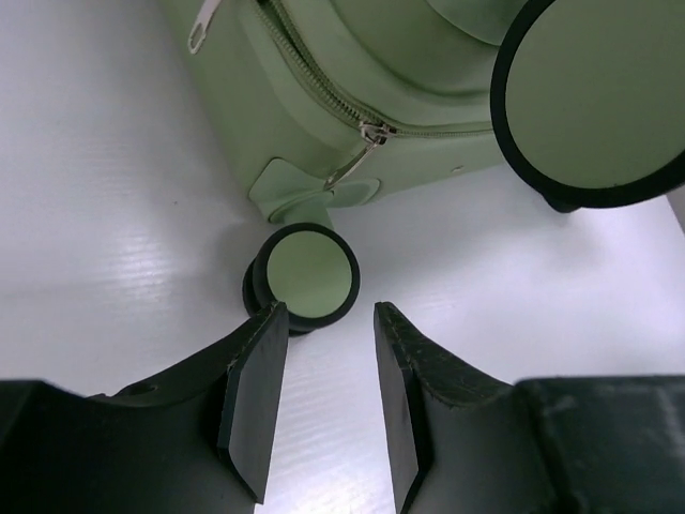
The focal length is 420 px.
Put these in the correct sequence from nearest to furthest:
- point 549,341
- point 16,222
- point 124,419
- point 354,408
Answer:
1. point 124,419
2. point 16,222
3. point 354,408
4. point 549,341

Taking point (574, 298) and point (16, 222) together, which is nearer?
point (16, 222)

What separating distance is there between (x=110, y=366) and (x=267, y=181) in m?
0.119

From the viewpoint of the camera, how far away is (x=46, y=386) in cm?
3.6

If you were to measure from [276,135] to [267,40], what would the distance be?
42 millimetres

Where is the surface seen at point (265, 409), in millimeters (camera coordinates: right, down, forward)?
(-21, 38, 110)

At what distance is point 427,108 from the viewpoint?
15.9 cm

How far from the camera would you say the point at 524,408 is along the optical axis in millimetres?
33

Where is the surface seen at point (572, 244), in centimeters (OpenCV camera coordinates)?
(23.2, -1.9, 42.5)

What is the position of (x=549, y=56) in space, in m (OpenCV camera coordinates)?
(0.051, -0.052, 0.104)

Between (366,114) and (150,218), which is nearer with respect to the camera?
(366,114)

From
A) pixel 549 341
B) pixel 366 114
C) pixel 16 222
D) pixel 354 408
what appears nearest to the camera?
pixel 366 114

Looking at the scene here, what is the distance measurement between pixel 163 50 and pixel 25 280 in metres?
0.167

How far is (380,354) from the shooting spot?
0.124m

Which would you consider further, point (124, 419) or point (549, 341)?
point (549, 341)

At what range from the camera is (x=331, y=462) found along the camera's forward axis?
9.17 inches

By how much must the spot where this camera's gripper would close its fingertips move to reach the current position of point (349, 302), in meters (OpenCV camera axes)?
(0.008, 0.005, 0.076)

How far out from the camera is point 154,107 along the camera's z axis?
25.3 centimetres

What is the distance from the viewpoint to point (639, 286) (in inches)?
18.21

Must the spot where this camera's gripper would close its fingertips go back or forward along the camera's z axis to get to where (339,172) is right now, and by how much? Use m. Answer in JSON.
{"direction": "forward", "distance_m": 0.052}

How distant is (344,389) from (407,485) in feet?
0.589

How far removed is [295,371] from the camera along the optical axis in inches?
9.49

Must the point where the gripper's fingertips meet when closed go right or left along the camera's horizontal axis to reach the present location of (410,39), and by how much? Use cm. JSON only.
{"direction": "right", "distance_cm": 2.7}

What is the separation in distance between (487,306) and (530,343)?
51mm

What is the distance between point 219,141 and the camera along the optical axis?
266mm

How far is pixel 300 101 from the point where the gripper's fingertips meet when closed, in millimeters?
84
